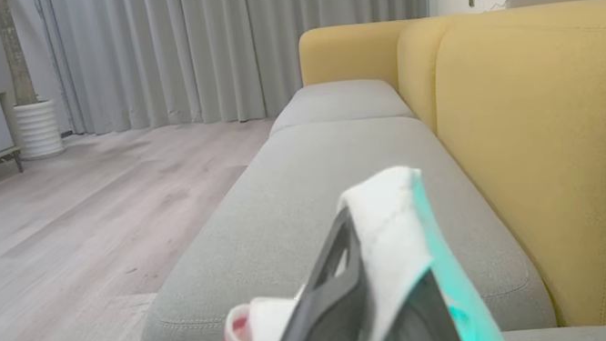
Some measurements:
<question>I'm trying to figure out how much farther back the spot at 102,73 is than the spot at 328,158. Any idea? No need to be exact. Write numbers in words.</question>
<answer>two hundred seventy-three centimetres</answer>
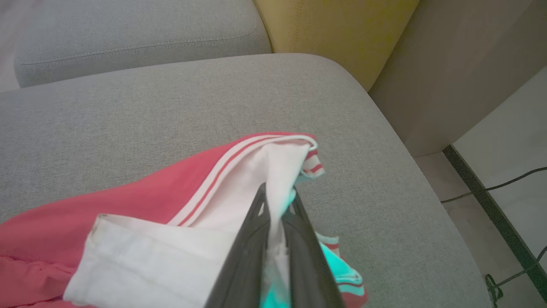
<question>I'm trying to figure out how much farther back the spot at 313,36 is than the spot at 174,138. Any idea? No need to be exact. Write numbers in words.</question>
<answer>twenty-one centimetres</answer>
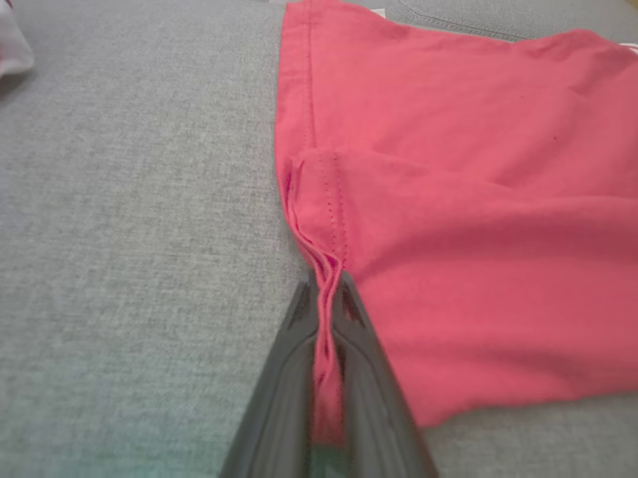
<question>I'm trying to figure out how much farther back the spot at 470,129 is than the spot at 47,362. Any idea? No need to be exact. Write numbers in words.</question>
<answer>eight centimetres</answer>
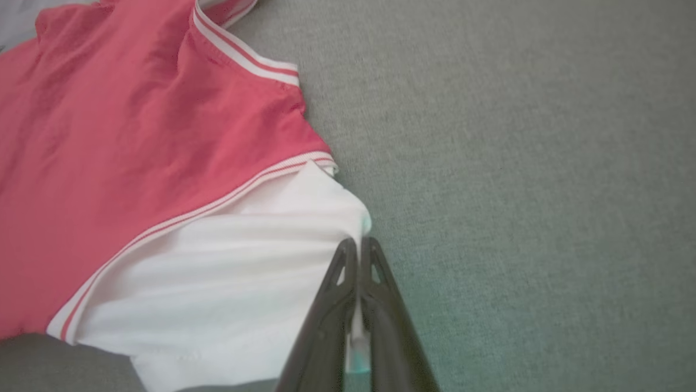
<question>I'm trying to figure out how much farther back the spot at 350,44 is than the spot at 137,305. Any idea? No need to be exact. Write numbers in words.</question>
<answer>six centimetres</answer>
